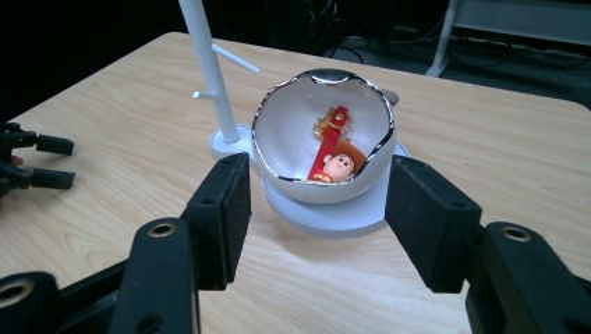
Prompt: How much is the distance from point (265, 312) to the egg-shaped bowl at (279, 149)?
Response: The vector from point (265, 312) to the egg-shaped bowl at (279, 149) has a length of 16.5 cm.

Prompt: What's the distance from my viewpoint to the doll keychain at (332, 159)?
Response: The z-distance from the camera to the doll keychain at (332, 159) is 30.0 cm.

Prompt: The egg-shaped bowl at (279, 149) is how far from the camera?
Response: From where the picture was taken, the egg-shaped bowl at (279, 149) is about 33.7 cm away.

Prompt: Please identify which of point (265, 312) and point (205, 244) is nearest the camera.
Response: Point (265, 312) and point (205, 244) differ in depth, and the closer of them is point (205, 244).

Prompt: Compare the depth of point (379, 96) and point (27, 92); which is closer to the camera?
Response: Point (379, 96) and point (27, 92) differ in depth, and the closer of them is point (379, 96).

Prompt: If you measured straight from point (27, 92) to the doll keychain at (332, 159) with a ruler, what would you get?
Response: The actual distance between point (27, 92) and the doll keychain at (332, 159) is close to 94.5 cm.

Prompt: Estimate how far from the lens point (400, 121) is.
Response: Seen from the camera, point (400, 121) lies at a depth of 40.8 cm.

